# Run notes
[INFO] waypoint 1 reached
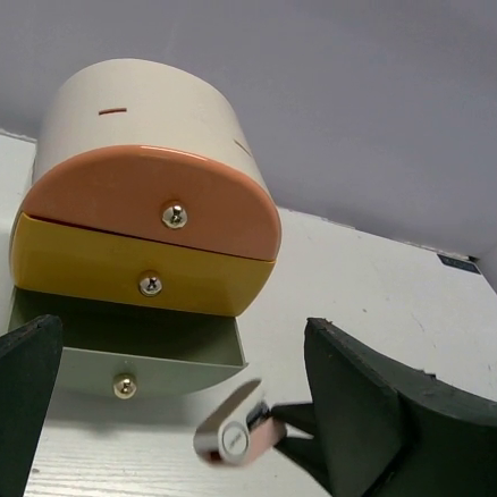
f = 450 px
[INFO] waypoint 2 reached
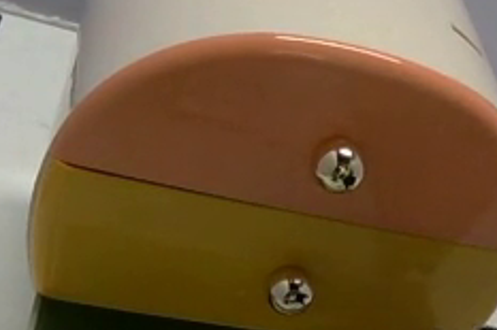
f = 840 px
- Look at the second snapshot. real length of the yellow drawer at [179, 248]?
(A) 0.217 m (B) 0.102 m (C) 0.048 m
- (A) 0.217 m
